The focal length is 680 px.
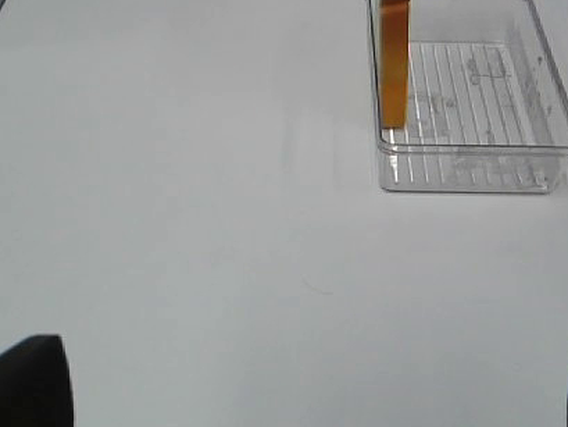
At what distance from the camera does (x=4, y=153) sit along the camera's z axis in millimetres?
501

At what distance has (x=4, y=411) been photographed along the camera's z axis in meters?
0.099

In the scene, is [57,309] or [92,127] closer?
[57,309]

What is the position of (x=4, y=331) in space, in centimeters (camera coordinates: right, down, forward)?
(-16.0, 6.8, 40.8)

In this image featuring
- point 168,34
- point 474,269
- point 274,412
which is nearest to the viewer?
point 274,412

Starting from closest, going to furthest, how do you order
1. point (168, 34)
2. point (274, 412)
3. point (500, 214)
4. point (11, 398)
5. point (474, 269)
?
point (11, 398)
point (274, 412)
point (474, 269)
point (500, 214)
point (168, 34)

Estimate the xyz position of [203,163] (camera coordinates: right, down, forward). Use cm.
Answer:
(-5.8, -3.6, 49.4)

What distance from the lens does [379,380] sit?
1.259 ft

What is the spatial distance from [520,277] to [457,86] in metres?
0.187

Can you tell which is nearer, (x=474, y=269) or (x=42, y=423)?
(x=42, y=423)

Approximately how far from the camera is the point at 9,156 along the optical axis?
1.638 ft

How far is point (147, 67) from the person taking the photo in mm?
564

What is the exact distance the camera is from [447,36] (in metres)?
0.583

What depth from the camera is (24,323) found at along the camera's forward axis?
412mm

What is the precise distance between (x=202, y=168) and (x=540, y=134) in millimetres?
250

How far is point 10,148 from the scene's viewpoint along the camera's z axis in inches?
19.91

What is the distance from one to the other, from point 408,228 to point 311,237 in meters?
0.066

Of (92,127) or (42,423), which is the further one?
(92,127)

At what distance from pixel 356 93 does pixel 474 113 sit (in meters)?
0.094

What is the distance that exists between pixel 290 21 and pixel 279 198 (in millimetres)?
208

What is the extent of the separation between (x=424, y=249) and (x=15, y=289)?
25.4 centimetres

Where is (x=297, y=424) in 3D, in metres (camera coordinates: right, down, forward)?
(0.008, 0.112, 0.368)

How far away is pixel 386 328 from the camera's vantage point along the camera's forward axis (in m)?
0.405
